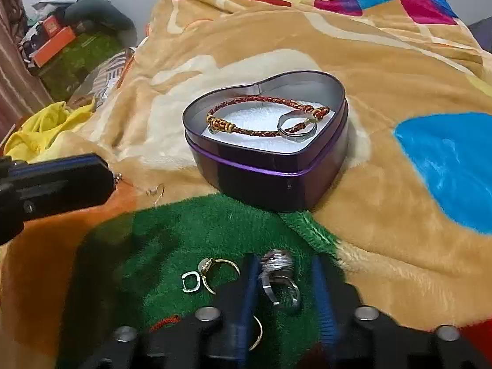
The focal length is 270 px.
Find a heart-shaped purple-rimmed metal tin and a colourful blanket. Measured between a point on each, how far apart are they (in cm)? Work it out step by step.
Heart-shaped purple-rimmed metal tin: at (264, 179), depth ≈ 12.1 cm
Colourful blanket: at (452, 215), depth ≈ 11.3 cm
Gap in the image plane ≈ 9.2 cm
Depth gap = 12.1 - 11.3 = 0.8 cm
Distance = √(gap in the image plane² + depth gap²) = √(9.2² + 0.8²) = 9.2 cm
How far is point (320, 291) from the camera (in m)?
0.09
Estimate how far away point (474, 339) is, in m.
0.07
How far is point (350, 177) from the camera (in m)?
0.14
